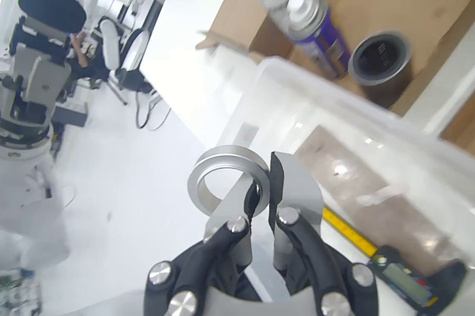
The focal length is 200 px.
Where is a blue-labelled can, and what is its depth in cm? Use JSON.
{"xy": [311, 29], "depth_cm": 19.1}
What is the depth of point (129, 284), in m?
2.127
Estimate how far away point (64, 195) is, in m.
3.533
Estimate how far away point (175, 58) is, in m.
0.581
